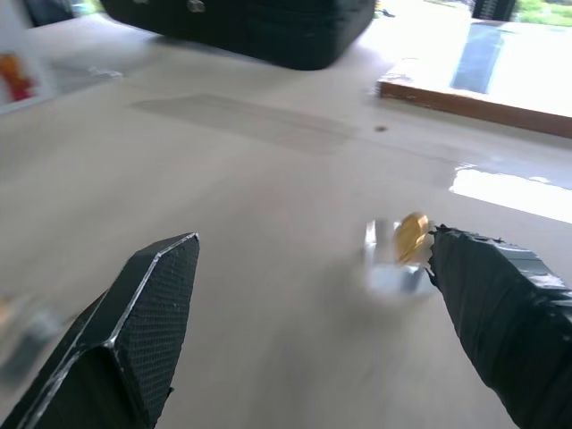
Identify whichever of pixel (372, 238) and pixel (408, 327) lies farther from the camera.
pixel (372, 238)

Quick one: pixel (266, 116) nearer the lens than pixel (360, 391)? Write 1 for yes and 0 for no.
0

camera to pixel (466, 281) distance pls
83mm

What's the camera's distance to pixel (411, 71)?
313mm

Can you tell how far pixel (371, 30) is from the camera?
457mm

Could you work out the distance between pixel (408, 327) and pixel (372, 238)?
50mm

